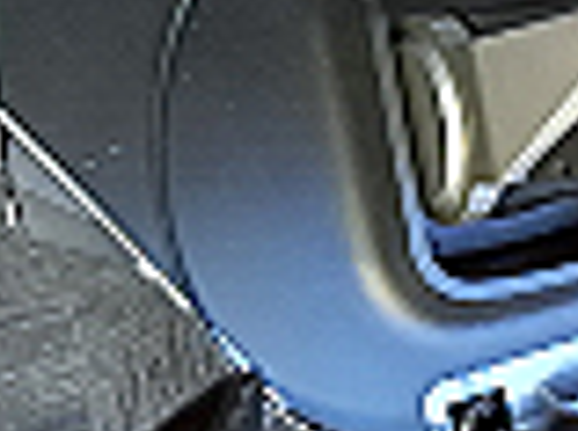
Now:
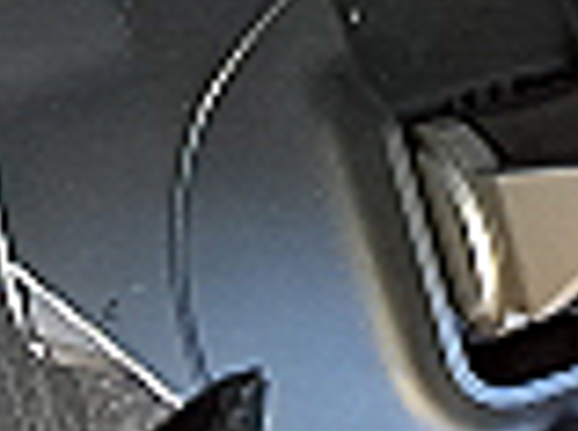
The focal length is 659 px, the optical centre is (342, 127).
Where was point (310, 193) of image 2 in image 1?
[294, 81]
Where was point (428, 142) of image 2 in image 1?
[410, 28]
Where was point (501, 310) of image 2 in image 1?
[466, 188]
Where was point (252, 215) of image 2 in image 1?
[235, 94]
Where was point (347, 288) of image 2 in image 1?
[321, 175]
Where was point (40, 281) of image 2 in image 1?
[24, 127]
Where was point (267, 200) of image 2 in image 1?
[251, 82]
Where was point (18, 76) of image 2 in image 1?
out of view
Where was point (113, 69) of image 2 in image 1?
out of view
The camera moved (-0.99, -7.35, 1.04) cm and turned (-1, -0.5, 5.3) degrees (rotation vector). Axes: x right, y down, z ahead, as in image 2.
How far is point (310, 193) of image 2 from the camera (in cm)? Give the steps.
In image 1: (294, 81)
Lens distortion: small
Corrected for the turn = (294, 81) rotated by (1, 0.5, -5.3) degrees = (295, 74)
Parallax in y = 74 - 193 = -119 px
Pixels from centre = 74 - 127 = -53 px
Depth = (focal length · move down - pixels from centre · move ahead) / parallax = (659 · (-7.35) - (-53) · 1.04) / (-119) = (-4843.65 - (-55.12)) / (-119) = -4788.53 / (-119) = 40.2 cm
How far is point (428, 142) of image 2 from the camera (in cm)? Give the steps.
In image 1: (410, 28)
Lens distortion: small
Corrected for the turn = (410, 28) rotated by (1, 0.5, -5.3) degrees = (406, 10)
Parallax in y = 10 - 142 = -132 px
Pixels from centre = 10 - 127 = -117 px
Depth = (focal length · move down - pixels from centre · move ahead) / parallax = (659 · (-7.35) - (-117) · 1.04) / (-132) = (-4843.65 - (-121.68)) / (-132) = -4721.97 / (-132) = 35.8 cm
